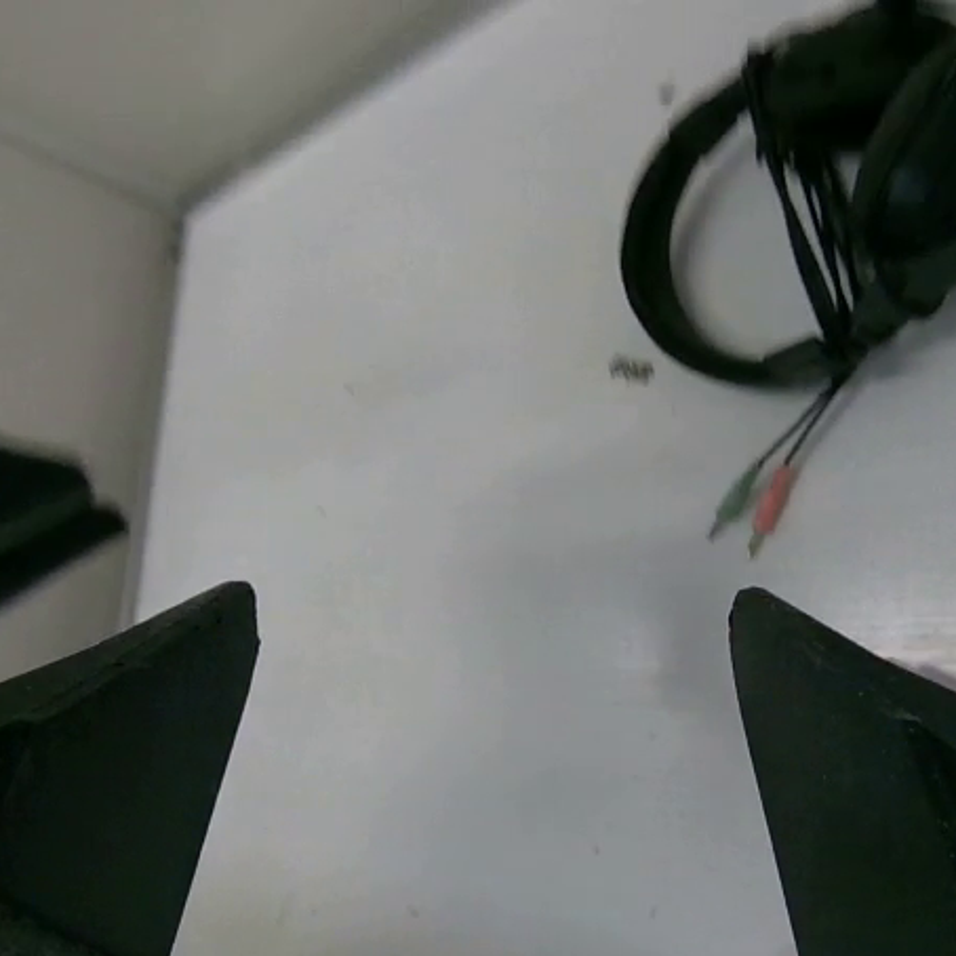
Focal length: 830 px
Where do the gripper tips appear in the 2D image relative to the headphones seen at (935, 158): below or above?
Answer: below
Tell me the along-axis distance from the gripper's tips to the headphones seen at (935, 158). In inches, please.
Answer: ~8.4 in
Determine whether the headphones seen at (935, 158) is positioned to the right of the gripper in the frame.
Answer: yes
